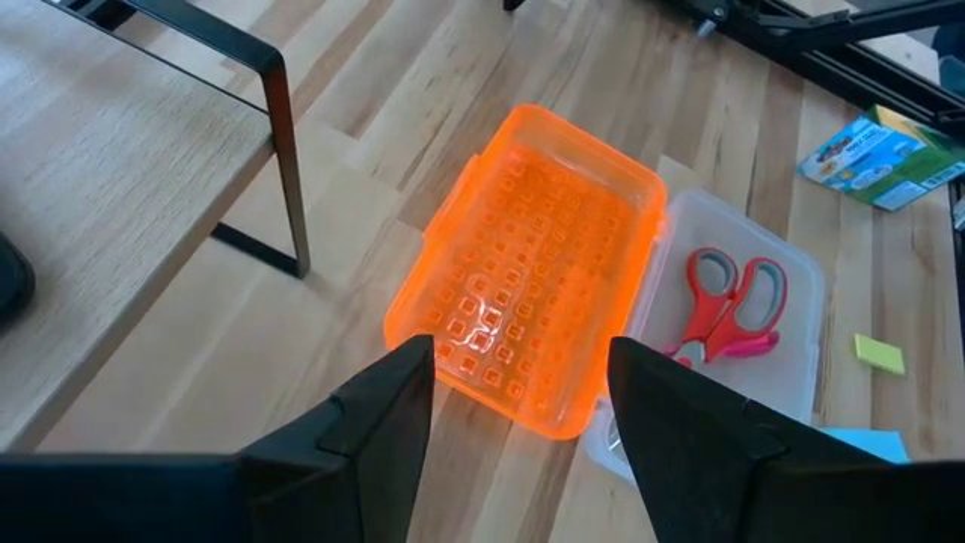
Input: Left or right: which direction should I push the red-handled scissors to widen its gap from the photo's centre line?
Output: right
Input: If you removed whichever of the red-handled scissors or the orange lid is further right in the image, which would remain?
Output: the orange lid
